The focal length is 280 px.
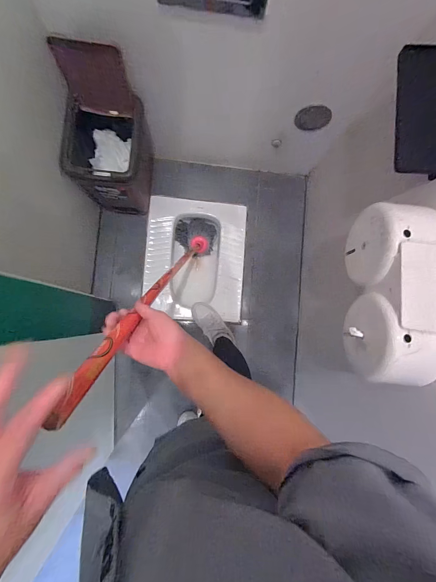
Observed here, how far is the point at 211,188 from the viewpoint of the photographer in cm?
117.7

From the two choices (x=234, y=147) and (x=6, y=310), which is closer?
(x=6, y=310)

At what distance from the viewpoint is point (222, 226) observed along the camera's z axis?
1188 mm

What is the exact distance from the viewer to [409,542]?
0.528 feet

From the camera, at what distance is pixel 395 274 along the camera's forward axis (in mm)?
513

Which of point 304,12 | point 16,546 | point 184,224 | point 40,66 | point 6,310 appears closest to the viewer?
point 16,546

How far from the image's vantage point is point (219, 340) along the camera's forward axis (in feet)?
3.401

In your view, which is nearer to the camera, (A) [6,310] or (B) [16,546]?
(B) [16,546]

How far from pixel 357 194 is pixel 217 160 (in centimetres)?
55.3

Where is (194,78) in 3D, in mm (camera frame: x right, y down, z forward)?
(-74, -688, 908)

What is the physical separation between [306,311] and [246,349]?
298 millimetres

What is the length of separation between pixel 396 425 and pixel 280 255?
79.7 centimetres

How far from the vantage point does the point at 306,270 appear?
1.194 m

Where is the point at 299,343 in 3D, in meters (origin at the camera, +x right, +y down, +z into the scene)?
(0.338, 0.218, 1.164)

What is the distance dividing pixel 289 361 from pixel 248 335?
7.86 inches

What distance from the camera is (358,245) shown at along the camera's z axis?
62.0cm

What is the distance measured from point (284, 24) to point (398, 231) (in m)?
0.722

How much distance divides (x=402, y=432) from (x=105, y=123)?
1199 mm

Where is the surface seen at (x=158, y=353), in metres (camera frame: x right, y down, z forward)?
(-0.084, 0.089, 0.400)

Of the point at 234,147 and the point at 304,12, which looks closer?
the point at 304,12

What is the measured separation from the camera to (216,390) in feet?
1.116

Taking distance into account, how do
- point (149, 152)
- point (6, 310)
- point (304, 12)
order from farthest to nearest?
point (149, 152) → point (304, 12) → point (6, 310)

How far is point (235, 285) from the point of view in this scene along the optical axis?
116.5 centimetres
